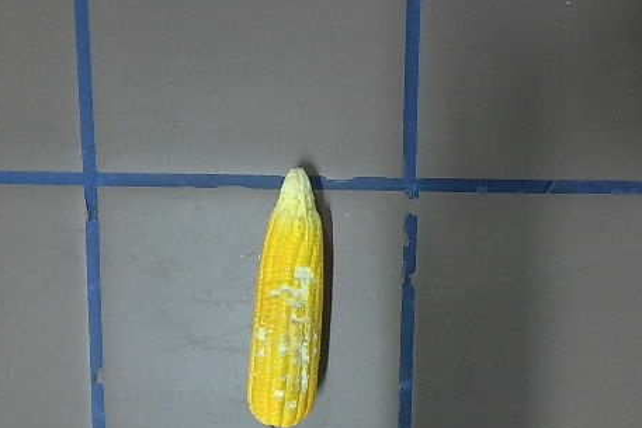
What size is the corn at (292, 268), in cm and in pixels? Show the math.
True span ≈ 18.3 cm
Opposite edges: (278, 426), (301, 169)
Apparent span = sqrt((301 - 278)^2 + (426 - 169)^2) = 258 px
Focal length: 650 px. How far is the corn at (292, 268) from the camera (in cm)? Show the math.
Depth = focal length * true span / apparent span = 650 * 18.3 / 258 = 46.1 cm
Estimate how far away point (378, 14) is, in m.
0.47
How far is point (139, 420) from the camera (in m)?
0.51
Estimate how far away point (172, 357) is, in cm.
50.4
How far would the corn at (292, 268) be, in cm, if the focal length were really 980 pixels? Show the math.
Depth = focal length * true span / apparent span = 980 * 18.3 / 258 = 69.5 cm
